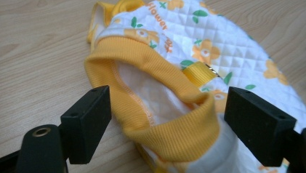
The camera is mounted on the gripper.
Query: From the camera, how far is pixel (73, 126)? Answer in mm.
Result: roughly 63 mm
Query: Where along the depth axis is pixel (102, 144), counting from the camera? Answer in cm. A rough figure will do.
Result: roughly 13 cm
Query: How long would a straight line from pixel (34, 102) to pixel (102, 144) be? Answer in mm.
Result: roughly 70 mm
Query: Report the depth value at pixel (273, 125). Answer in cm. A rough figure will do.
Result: roughly 6 cm
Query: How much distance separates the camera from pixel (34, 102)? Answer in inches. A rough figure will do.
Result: roughly 5 in
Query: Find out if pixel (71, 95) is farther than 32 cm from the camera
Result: no
